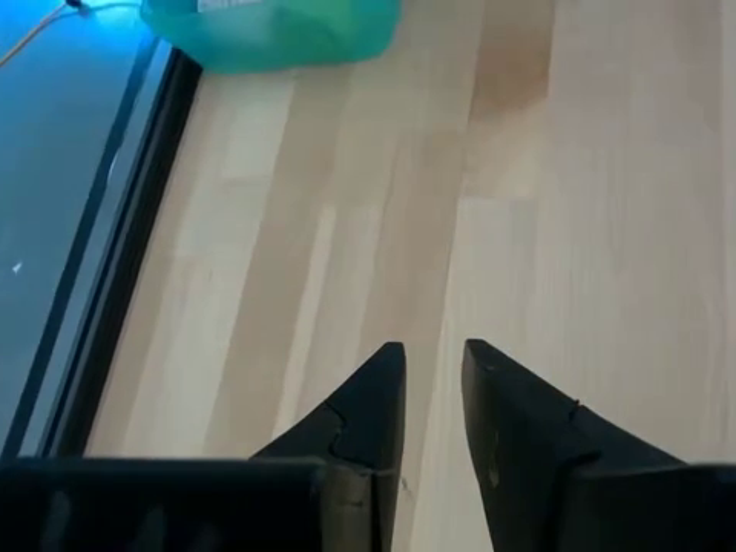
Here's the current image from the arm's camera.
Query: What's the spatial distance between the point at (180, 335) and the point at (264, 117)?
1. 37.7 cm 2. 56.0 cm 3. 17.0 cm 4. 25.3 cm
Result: 3
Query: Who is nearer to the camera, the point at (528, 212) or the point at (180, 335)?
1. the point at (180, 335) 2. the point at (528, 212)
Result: 2
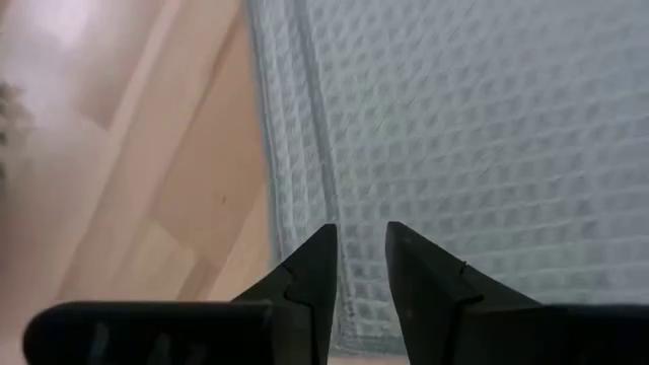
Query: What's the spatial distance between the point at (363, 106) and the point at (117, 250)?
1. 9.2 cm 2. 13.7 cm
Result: 2
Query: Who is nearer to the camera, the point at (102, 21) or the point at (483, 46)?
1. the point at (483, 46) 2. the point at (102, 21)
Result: 1
